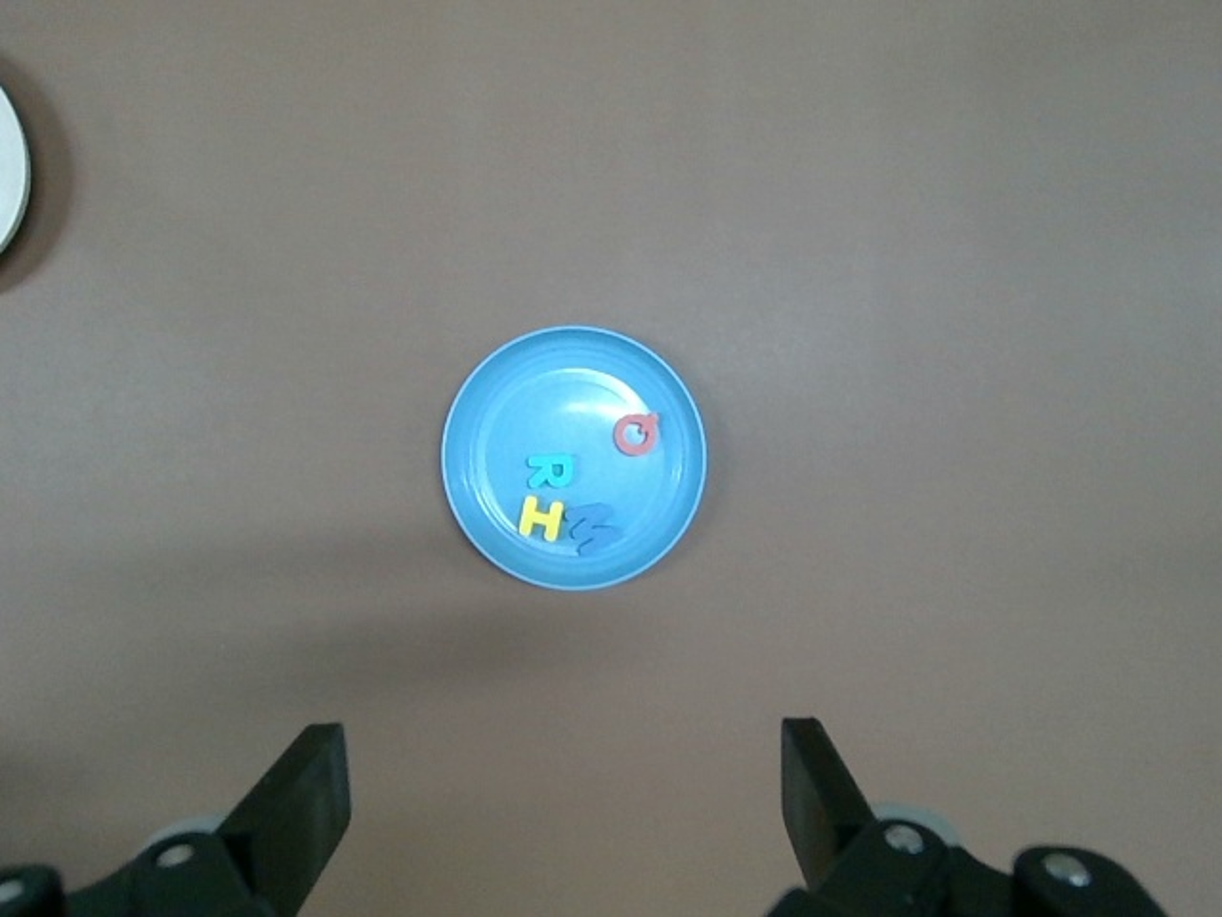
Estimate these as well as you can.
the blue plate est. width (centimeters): 19.7
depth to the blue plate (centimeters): 56.9
